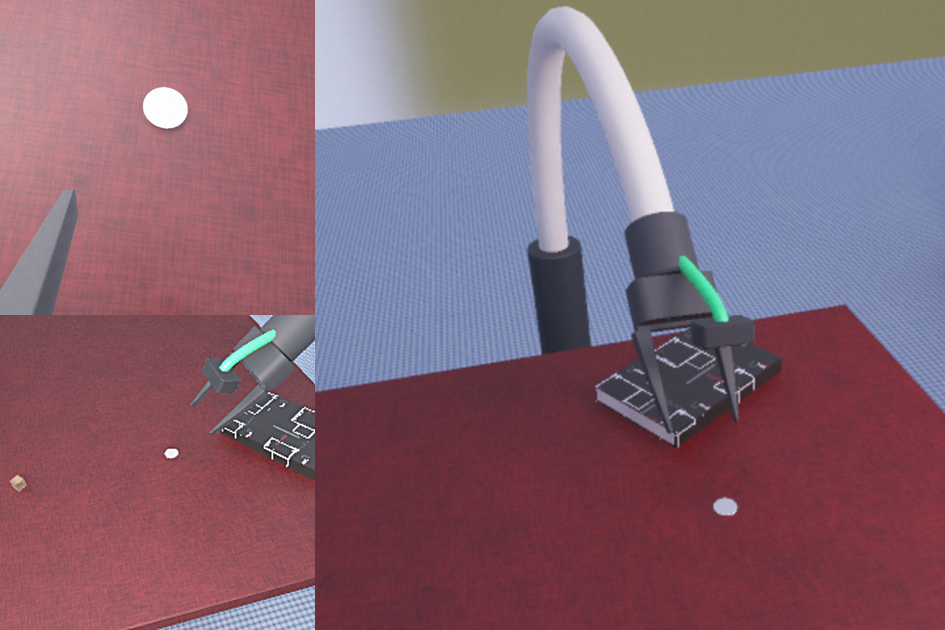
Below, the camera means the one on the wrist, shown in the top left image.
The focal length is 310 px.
Q1. What's the depth to the coin at 165,108?
A1. Around 16 centimeters.

Q2. What's the depth to the spot at pixel 203,260?
A2. Around 14 centimeters.

Q3. What's the depth to the spot at pixel 66,51?
A3. Around 16 centimeters.

Q4. What's the depth to the spot at pixel 310,298?
A4. Around 15 centimeters.

Q5. What's the depth to the spot at pixel 155,105?
A5. Around 16 centimeters.

Q6. What's the depth to the spot at pixel 210,22?
A6. Around 19 centimeters.

Q7. Depth to the spot at pixel 296,237, please.
A7. Around 15 centimeters.

Q8. From the camera's point of view, is the spot at pixel 89,108 more than 20 centimeters away?
A8. No.

